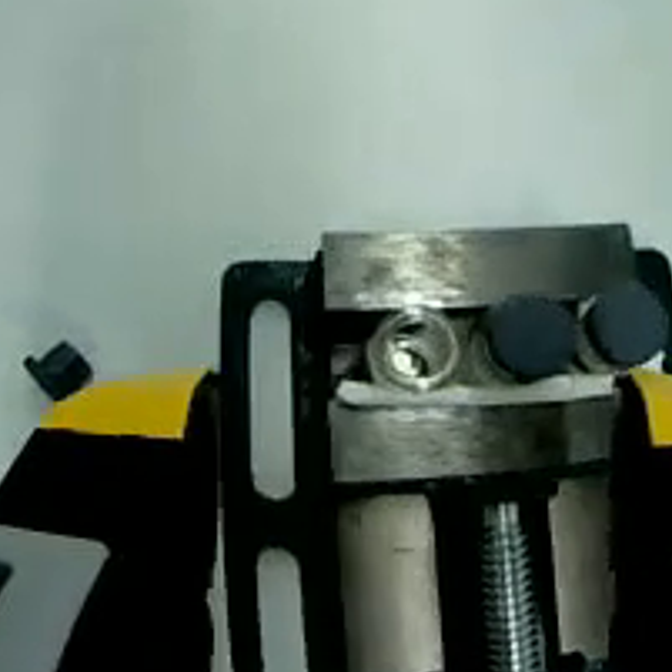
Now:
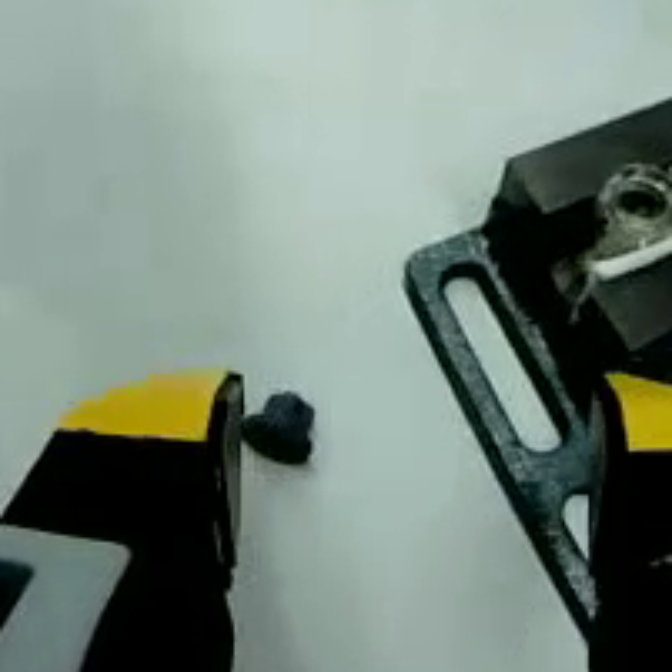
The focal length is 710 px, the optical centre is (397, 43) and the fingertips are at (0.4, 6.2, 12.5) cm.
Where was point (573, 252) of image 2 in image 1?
[360, 346]
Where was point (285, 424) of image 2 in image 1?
[61, 378]
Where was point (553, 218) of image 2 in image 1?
[334, 315]
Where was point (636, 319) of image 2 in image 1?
[368, 451]
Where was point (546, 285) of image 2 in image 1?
[324, 363]
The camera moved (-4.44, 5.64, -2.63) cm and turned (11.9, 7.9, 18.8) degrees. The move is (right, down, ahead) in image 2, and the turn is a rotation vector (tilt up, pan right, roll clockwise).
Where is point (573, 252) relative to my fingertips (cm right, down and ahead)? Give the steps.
Match in image 1: (360, 346)
Lens distortion: significant, but it mostly cancels in the depth
With the camera's turn undone = (360, 346) rotated by (-11.9, -7.9, -18.8) degrees = (391, 553)
Parallax in y = 553 − 252 = 301 px
Pixels from centre = 553 − 43 = 510 px
Depth = (focal length × move down − pixels from centre × move ahead) / parallax = (710 × 5.64 − 510 × (-2.63)) / 301 = (4004.4 − (-1341.3)) / 301 = 5345.7 / 301 = 17.8 cm
Right of the camera ≈ 4.6 cm
Down from the camera ≈ 5.5 cm
Offset = (right, down, depth) − fingertips = (4.6, 5.5, 17.8) − (0.4, 6.2, 12.5) = (4.2, -0.7, 5.3) cm
Is that point where the fingertips would close? no
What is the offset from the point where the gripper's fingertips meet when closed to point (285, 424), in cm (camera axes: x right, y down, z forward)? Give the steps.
Match in image 1: (61, 378)
Lens distortion: too large to triangulate
Estimated depth ≈ 15.5 cm
Right of the camera ≈ -2.7 cm
Down from the camera ≈ 9.3 cm
Offset = (right, down, depth) − fingertips = (-2.7, 9.3, 15.5) − (0.4, 6.2, 12.5) = (-3.1, 3.1, 3.0) cm
Is that point where the fingertips would close? no
